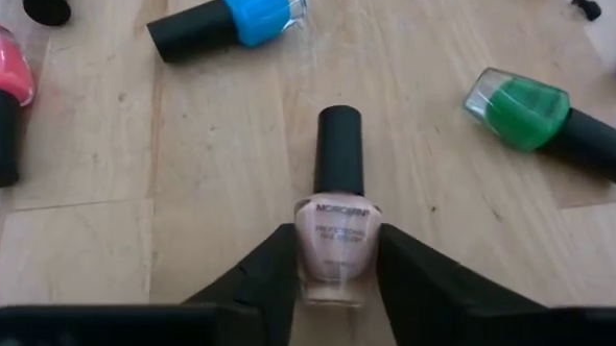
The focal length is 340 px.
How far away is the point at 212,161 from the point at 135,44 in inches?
2.50

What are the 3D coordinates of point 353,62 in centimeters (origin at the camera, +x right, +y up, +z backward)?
(1.8, 4.5, -13.9)

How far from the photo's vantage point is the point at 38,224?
105 millimetres

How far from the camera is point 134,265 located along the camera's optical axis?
102 millimetres

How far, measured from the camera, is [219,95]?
12.8 cm

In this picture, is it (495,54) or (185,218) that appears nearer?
(185,218)

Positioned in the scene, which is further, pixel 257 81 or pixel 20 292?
pixel 257 81

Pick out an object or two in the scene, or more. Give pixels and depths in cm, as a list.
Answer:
- pale pink bottle (333, 245): 9.2 cm

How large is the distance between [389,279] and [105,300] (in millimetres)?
83

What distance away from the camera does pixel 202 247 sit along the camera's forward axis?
0.345 ft

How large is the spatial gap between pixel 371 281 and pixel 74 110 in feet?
0.394

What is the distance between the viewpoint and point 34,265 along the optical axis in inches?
3.94

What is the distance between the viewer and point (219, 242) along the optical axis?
0.106 m

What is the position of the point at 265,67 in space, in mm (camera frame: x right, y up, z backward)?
(-17, 42, -135)

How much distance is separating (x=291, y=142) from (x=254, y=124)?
0.61 inches

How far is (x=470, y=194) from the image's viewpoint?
11.8 cm

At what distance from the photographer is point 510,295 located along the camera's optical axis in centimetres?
6.2

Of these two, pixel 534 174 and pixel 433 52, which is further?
pixel 433 52
